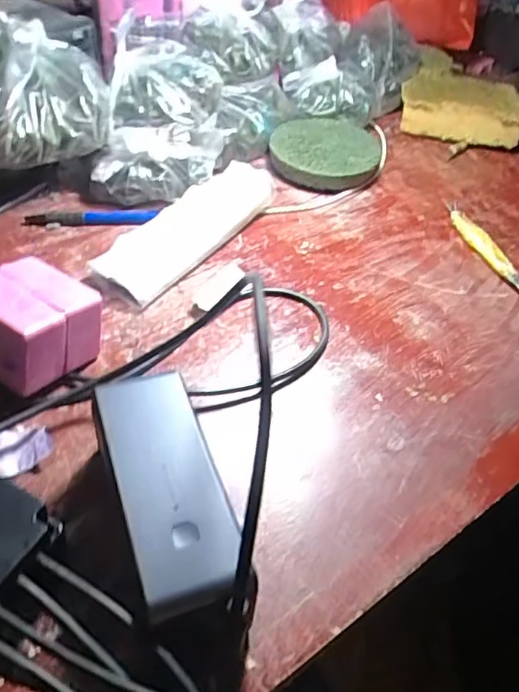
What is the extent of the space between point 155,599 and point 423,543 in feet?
0.506

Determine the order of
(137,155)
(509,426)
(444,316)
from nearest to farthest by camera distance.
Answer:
(509,426) → (444,316) → (137,155)

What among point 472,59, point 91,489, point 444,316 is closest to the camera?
point 91,489

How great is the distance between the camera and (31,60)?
0.458 metres

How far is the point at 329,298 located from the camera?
45.8cm

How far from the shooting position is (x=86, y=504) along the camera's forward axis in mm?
321

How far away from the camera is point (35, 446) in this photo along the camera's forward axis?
340 mm

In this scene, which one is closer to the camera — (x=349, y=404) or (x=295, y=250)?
(x=349, y=404)

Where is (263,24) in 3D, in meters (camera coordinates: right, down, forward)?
(0.004, -0.320, 0.584)

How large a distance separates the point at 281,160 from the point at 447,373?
26.7cm

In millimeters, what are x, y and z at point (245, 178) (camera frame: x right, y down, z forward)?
(-12, -149, 523)

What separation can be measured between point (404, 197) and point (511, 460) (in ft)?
0.995

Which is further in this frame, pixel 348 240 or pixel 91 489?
pixel 348 240

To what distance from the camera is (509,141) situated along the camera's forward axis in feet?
2.097

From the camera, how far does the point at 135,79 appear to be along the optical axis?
510mm

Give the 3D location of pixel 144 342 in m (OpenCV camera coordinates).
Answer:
(-0.080, -0.002, 0.412)

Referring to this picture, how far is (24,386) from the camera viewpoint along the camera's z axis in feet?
1.146

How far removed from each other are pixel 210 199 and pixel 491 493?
31.7 centimetres

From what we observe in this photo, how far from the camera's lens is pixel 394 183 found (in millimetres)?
594

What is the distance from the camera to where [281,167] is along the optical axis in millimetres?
570

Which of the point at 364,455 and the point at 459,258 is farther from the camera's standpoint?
the point at 459,258

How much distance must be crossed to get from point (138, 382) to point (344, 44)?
53.6 centimetres

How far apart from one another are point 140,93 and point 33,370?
28.2cm
